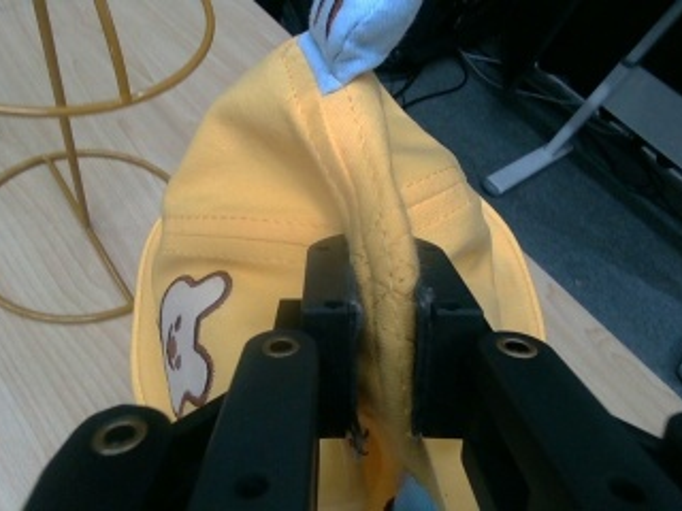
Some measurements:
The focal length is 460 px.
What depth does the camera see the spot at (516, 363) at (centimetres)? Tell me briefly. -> From the lens, the spot at (516, 363) is about 6.8cm away.
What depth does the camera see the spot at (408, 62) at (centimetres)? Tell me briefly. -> From the lens, the spot at (408, 62) is about 171.5cm away.
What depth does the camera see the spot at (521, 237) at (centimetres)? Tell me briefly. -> From the lens, the spot at (521, 237) is about 139.1cm away.
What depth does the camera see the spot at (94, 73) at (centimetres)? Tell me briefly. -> From the lens, the spot at (94, 73) is about 43.9cm away.
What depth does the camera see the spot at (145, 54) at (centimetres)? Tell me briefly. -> From the lens, the spot at (145, 54) is about 47.5cm away.
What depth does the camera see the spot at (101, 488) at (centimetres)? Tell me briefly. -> From the lens, the spot at (101, 488) is about 4.8cm away.
